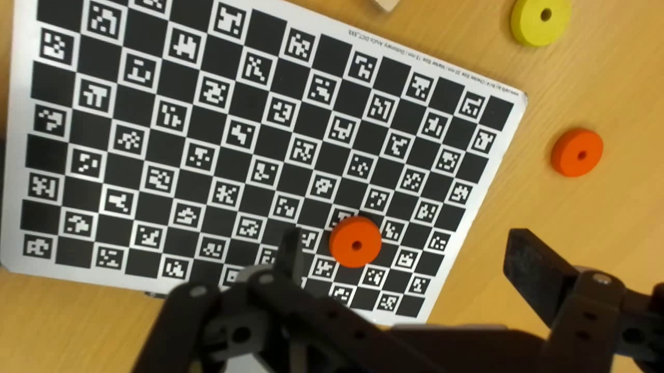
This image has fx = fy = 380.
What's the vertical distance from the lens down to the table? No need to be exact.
The camera is at 24 cm.
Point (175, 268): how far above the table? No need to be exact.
Its height is 2 cm.
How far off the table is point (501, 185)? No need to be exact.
It's 0 cm up.
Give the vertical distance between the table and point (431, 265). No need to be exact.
Its height is 2 cm.
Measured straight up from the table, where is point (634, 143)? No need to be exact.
It's 0 cm up.
